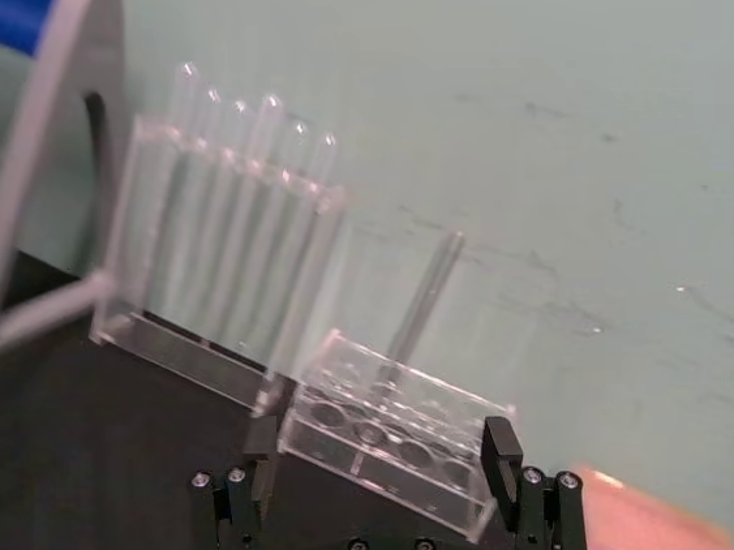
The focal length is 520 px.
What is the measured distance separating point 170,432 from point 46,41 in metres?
0.27

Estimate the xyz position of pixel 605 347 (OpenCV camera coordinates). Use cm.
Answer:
(18.1, 5.5, 39.2)

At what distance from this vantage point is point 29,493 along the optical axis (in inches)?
10.75

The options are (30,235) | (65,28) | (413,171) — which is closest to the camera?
(65,28)

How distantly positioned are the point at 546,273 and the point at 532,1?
0.19 metres

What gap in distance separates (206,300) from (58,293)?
12.2 cm

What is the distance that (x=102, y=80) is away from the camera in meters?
0.35

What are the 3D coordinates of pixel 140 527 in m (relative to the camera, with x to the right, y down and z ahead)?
(-0.125, 0.139, 0.279)

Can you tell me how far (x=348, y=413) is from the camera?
0.43 metres

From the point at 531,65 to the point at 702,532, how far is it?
35.2 cm

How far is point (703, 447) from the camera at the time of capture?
395 millimetres

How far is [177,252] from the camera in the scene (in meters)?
0.45

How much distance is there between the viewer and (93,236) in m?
0.48

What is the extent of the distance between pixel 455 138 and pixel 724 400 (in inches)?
10.93

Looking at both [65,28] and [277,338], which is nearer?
[65,28]

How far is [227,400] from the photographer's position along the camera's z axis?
15.82 inches

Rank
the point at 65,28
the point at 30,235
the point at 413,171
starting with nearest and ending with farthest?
the point at 65,28 < the point at 413,171 < the point at 30,235

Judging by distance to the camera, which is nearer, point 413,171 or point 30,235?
point 413,171

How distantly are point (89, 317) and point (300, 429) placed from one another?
21.0 centimetres

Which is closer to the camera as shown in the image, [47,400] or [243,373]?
[47,400]

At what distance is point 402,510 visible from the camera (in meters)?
0.36

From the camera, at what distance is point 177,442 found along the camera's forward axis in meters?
0.34

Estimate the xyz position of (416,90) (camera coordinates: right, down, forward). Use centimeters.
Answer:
(3.6, -13.6, 37.5)
